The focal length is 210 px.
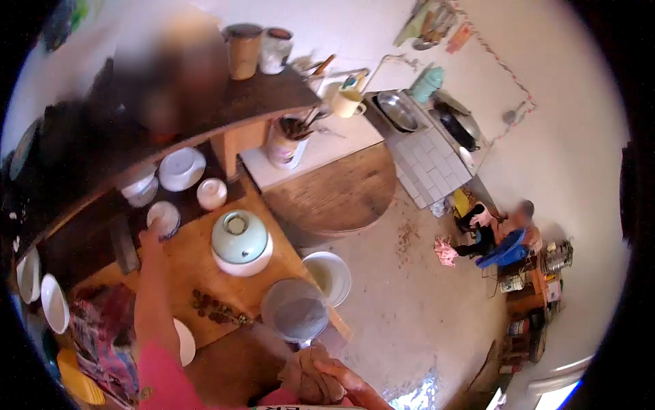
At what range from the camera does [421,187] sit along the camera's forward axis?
5.368 feet

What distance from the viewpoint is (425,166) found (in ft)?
4.902

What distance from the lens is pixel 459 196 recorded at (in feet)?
6.803

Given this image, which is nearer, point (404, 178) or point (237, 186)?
point (237, 186)

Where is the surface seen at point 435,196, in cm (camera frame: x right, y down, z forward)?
(100.1, 0.8, 156.6)

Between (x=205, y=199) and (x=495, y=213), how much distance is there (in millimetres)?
2249

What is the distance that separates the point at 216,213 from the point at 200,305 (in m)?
0.294

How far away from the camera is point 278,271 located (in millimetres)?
583

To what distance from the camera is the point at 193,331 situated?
1.377ft

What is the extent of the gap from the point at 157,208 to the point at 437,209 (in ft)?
6.874

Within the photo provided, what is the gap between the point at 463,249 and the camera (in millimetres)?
1664

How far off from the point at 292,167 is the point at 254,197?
0.177 m

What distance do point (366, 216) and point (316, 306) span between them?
16.48 inches

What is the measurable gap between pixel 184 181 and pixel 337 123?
0.705 meters

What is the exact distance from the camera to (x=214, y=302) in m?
0.481

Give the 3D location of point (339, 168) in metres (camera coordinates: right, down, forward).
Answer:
(0.096, -0.111, 0.854)

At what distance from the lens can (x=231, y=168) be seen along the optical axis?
24.83 inches

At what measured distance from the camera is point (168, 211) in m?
0.511

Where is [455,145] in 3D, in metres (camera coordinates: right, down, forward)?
(1.019, -0.365, 1.258)
